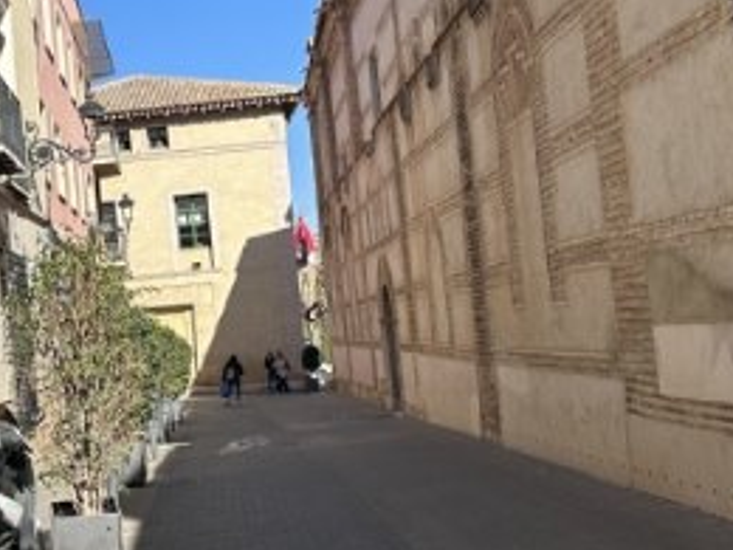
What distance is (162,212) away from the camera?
4415 centimetres

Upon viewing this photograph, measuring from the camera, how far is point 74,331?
30.3 feet

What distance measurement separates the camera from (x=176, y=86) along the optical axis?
152ft

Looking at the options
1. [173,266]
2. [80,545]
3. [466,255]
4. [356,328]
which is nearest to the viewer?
[80,545]

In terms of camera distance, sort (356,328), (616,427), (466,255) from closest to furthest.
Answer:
(616,427) → (466,255) → (356,328)

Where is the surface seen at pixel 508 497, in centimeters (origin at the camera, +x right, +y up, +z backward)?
(113, -180, -1158)

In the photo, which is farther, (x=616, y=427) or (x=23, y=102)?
(x=23, y=102)

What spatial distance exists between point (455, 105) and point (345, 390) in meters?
17.9

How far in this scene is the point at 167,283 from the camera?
144 ft

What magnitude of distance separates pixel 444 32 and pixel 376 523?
815 cm

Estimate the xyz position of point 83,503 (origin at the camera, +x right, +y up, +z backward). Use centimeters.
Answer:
(-181, -146, -883)

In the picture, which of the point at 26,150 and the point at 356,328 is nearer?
the point at 26,150

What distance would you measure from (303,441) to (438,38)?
617cm

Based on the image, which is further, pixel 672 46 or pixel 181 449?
pixel 181 449

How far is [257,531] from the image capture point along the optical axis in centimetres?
1061

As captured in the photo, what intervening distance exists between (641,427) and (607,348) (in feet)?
3.43

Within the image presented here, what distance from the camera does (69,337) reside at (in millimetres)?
9238

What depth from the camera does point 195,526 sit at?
11.1 metres

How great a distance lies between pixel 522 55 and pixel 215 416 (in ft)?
57.9

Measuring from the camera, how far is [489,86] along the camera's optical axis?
15.3 m

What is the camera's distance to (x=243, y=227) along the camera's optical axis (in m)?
44.2

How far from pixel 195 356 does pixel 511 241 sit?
29.0 metres

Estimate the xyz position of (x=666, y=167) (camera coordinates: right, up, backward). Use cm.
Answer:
(199, 72, -969)
